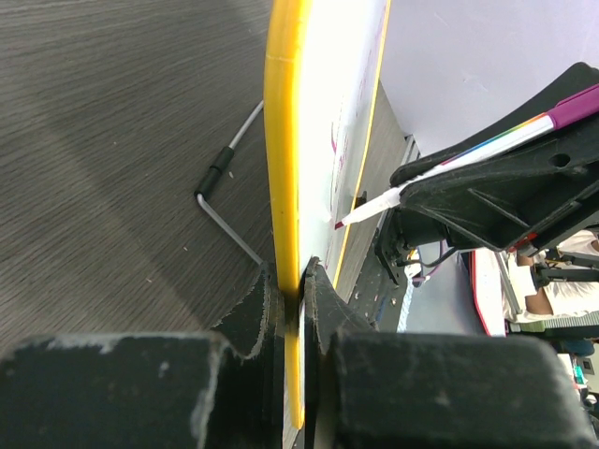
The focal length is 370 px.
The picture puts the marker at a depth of 18.2 cm.
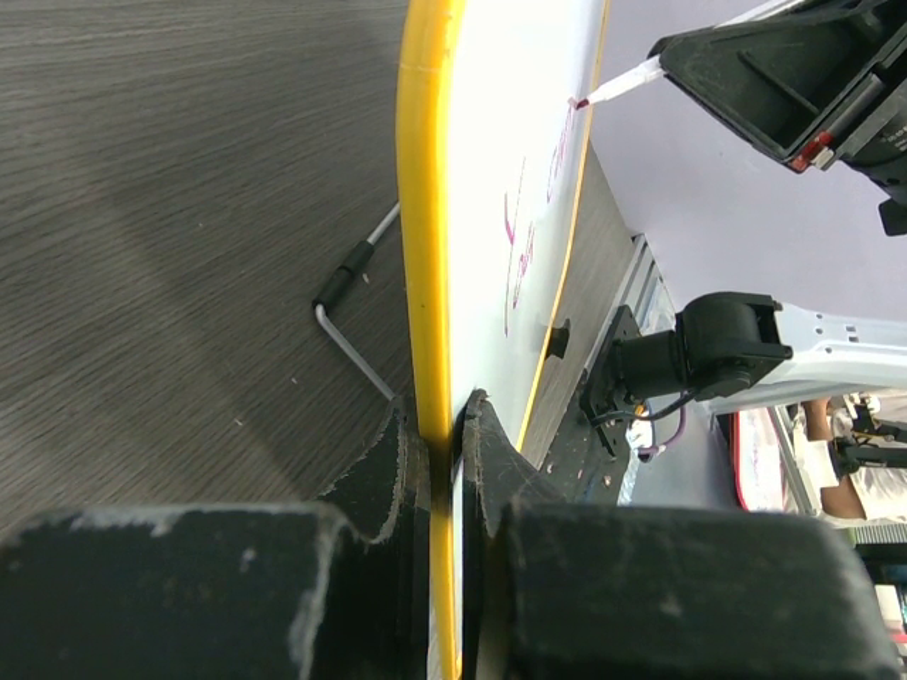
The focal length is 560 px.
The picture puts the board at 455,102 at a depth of 7.9 cm.
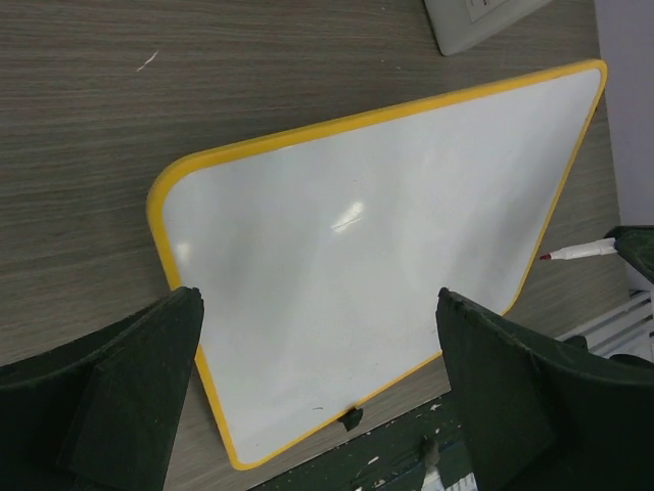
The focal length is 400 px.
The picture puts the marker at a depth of 26.2 cm.
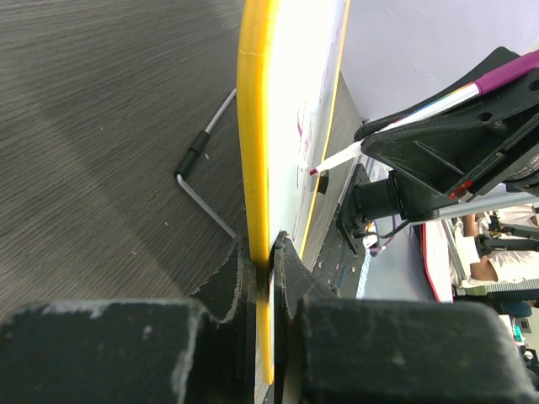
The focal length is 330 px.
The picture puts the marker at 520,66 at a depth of 21.3 cm.
